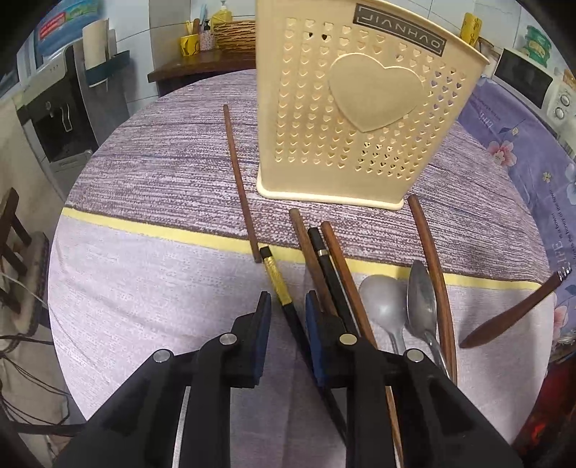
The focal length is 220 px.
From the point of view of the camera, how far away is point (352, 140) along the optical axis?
0.127 meters

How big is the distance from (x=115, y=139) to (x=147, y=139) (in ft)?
0.230

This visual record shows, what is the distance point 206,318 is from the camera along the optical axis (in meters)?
0.119

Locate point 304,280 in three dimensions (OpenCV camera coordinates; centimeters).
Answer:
(1.0, 2.5, 13.8)

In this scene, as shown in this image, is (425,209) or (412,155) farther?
(425,209)

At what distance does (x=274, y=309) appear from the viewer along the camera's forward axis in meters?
0.127

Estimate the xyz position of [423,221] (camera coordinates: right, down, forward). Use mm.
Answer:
(121, -18, 171)

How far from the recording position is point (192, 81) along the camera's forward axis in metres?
0.562

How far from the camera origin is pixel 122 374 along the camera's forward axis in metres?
0.089

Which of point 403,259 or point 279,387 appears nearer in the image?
point 279,387

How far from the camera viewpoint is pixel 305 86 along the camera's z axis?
9.6cm

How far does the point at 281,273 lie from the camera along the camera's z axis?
5.50 inches

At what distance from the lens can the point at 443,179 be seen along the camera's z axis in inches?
8.77

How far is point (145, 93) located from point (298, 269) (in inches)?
36.46

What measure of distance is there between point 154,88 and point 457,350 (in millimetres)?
1025

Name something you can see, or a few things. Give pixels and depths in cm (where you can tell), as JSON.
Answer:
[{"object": "cream perforated utensil holder", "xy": [363, 118], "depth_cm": 11.0}, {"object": "gold band", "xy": [277, 284]}]

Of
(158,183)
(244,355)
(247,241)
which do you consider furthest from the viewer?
(158,183)

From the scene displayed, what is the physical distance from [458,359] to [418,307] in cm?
6.3
